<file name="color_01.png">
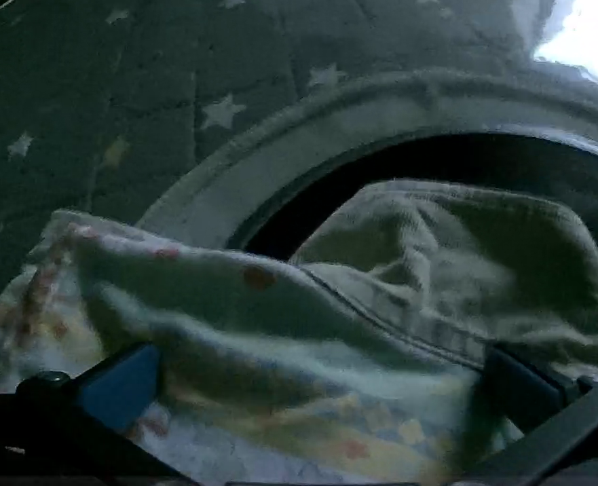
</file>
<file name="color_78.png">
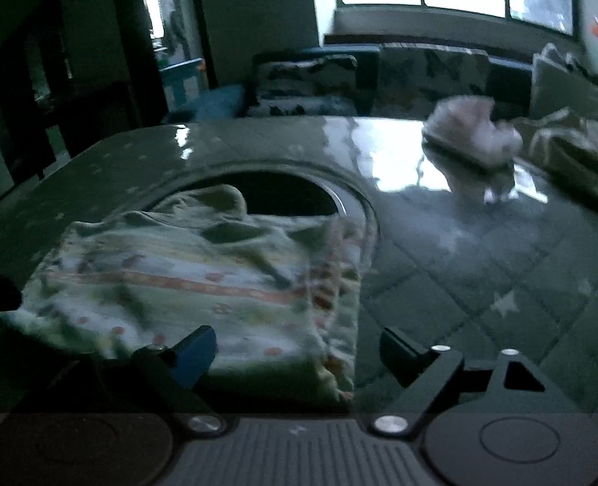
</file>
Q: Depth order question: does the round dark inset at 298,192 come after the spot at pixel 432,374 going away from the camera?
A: yes
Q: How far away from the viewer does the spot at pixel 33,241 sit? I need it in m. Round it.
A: 0.33 meters
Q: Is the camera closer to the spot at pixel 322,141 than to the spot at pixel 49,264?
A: no
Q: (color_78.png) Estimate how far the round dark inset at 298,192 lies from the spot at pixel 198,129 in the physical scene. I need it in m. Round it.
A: 0.36 meters
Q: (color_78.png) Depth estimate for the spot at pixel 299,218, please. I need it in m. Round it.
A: 0.29 meters
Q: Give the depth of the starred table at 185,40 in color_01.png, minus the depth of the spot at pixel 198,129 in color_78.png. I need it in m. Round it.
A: -0.26 meters
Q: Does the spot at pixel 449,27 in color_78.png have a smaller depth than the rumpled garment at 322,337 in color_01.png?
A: no
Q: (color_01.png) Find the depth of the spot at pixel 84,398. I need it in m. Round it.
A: 0.10 meters
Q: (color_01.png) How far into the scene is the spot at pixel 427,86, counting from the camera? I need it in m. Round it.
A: 0.25 meters
